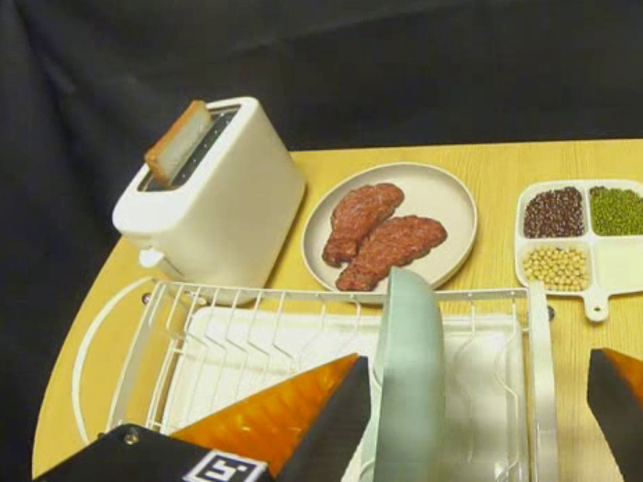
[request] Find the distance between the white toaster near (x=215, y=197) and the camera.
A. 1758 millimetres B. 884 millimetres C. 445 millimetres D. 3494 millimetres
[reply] C. 445 millimetres
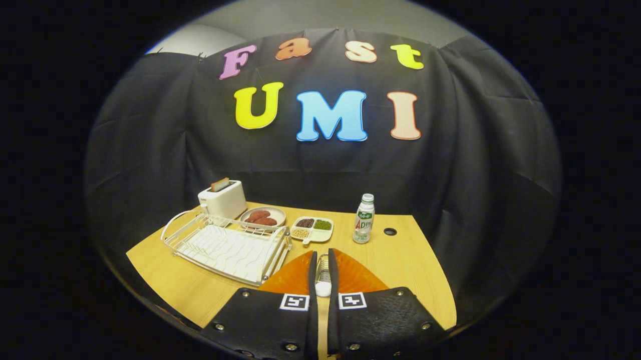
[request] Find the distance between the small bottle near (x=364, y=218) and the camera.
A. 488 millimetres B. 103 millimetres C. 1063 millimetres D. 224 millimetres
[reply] A. 488 millimetres
